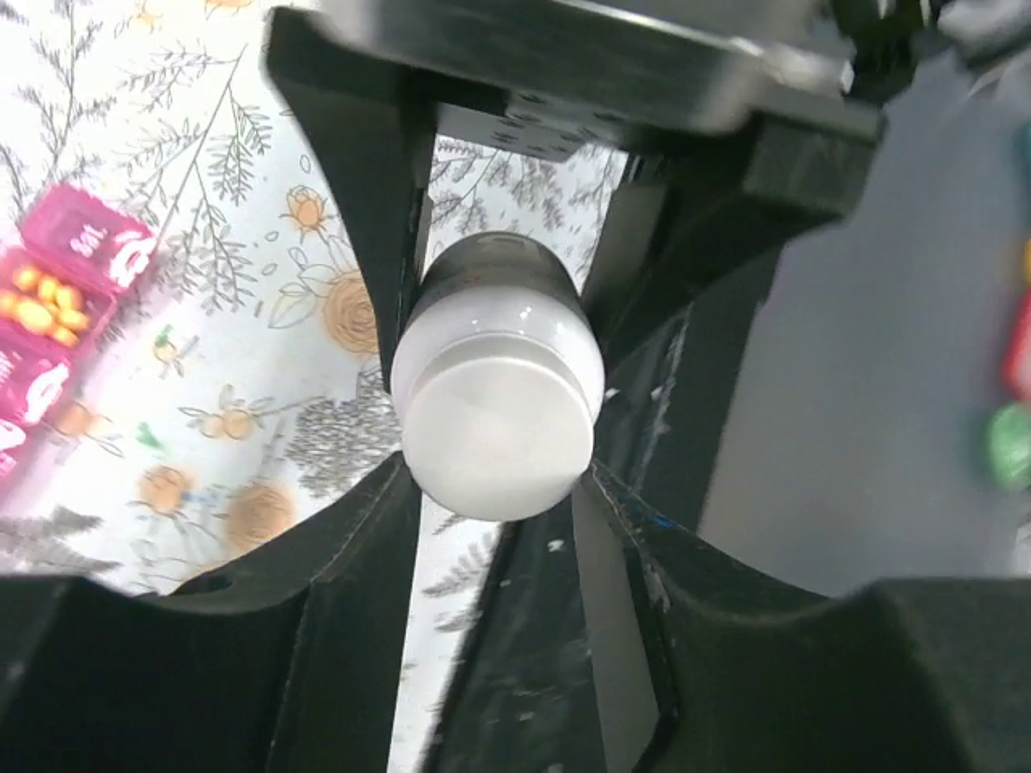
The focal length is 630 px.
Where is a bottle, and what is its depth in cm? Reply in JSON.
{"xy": [500, 371], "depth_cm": 12.1}
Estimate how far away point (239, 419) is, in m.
0.27
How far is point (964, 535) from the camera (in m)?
0.53
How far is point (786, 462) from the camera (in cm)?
43.5
